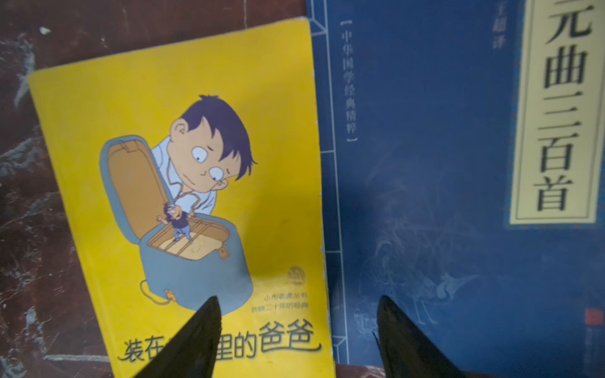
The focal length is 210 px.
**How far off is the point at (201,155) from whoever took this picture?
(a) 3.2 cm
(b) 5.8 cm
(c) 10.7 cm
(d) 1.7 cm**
c

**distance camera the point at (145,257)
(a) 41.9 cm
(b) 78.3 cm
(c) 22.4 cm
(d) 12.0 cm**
d

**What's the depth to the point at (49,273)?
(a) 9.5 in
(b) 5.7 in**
b

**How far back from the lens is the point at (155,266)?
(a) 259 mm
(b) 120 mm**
b

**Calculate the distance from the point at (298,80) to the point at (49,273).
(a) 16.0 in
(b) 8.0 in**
b

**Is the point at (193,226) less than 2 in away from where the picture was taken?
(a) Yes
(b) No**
b

